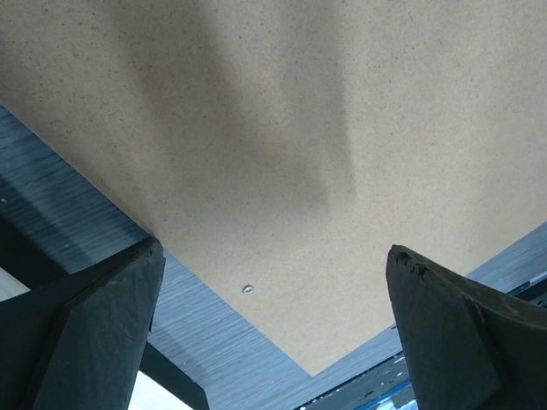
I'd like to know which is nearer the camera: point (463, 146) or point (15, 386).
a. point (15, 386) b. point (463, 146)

a

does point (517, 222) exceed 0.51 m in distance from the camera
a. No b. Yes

a

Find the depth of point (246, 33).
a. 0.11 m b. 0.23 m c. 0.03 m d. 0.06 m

a

